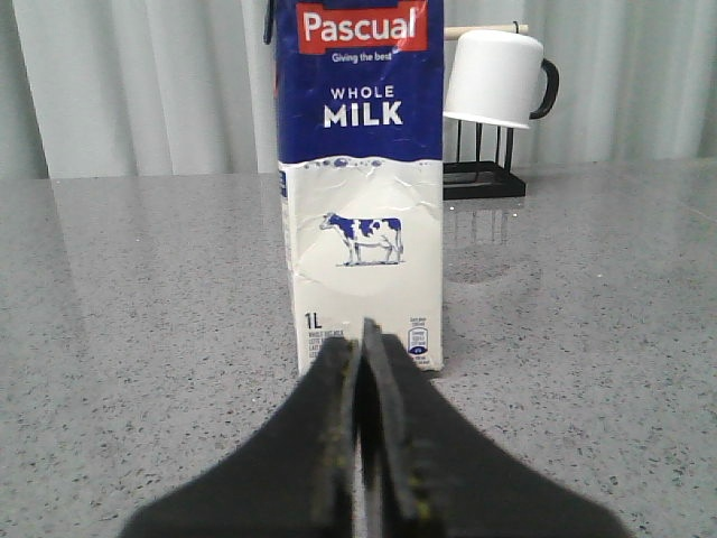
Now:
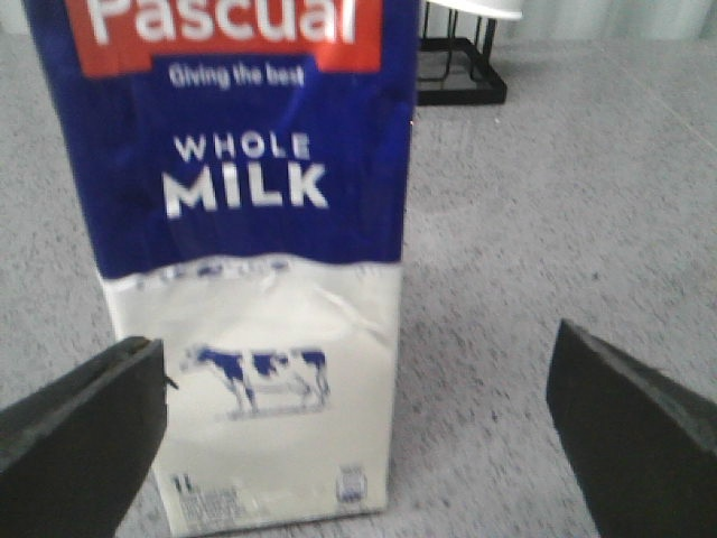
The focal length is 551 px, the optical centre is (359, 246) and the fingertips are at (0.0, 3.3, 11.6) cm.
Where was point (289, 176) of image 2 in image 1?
[383, 108]
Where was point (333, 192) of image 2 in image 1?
[405, 115]
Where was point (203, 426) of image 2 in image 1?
[329, 272]
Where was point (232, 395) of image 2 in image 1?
[347, 249]
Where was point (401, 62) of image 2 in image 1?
[436, 45]
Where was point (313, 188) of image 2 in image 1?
[394, 114]
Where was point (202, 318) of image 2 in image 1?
[335, 192]
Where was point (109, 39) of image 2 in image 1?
[310, 39]
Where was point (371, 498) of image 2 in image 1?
[431, 351]
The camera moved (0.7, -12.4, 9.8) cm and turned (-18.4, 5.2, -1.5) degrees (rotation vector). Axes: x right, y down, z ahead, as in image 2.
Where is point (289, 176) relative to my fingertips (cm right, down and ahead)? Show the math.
Match in image 1: (383, 108)
Lens distortion: small
Without the rotation = (383, 108) rotated by (18.4, -5.2, 1.5) degrees = (339, -104)
Shift in y = -104 - 176 = -280 px
Pixels from centre = -104 - 246 = -350 px
Depth = (focal length * move down - pixels from centre * move ahead) / shift = (551 * (-12.4) - (-350) * 9.8) / (-280) = (-6832.4 - (-3430)) / (-280) = -3402.4 / (-280) = 12.2 cm
Right of the camera = (x - centre x) * depth / focal length = (289 - 359) * 12.2 / 551 = -1.5 cm
Down from the camera = (y - centre y) * depth / focal length = (176 - 246) * 12.2 / 551 = -1.5 cm
Offset = (right, down, depth) - fingertips = (-1.5, -1.5, 12.2) - (0.0, 3.3, 11.6) = (-1.5, -4.8, 0.6) cm
Between the fingers? no
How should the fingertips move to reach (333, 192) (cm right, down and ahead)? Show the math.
Match in image 1: (405, 115)
Lens distortion: small
Without the rotation = (405, 115) rotated by (18.4, -5.2, 1.5) degrees = (364, -93)
Shift in y = -93 - 192 = -285 px
Pixels from centre = -93 - 246 = -339 px
Depth = (focal length * move down - pixels from centre * move ahead) / shift = (551 * (-12.4) - (-339) * 9.8) / (-285) = (-6832.4 - (-3322.2)) / (-285) = -3510.2 / (-285) = 12.3 cm
Right of the camera = (x - centre x) * depth / focal length = (333 - 359) * 12.3 / 551 = -0.6 cm
Down from the camera = (y - centre y) * depth / focal length = (192 - 246) * 12.3 / 551 = -1.2 cm
Offset = (right, down, depth) - fingertips = (-0.6, -1.2, 12.3) - (0.0, 3.3, 11.6) = (-0.6, -4.5, 0.7) cm
Between the fingers? no
